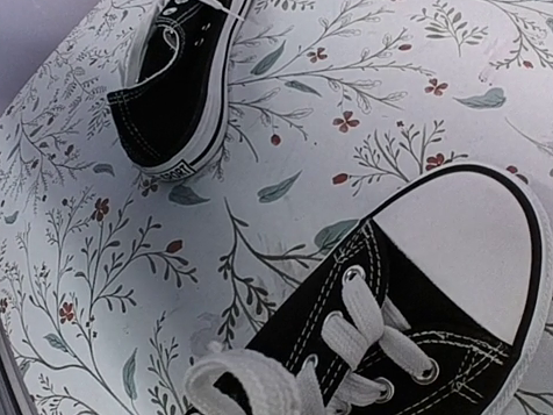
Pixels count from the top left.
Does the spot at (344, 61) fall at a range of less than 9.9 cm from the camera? No
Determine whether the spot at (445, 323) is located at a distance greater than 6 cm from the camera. Yes
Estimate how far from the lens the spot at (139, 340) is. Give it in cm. About 20.2 cm
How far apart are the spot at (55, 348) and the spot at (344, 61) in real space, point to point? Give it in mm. About 266 mm
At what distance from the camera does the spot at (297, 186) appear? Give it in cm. About 20.7 cm
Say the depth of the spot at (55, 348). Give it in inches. About 8.9 in
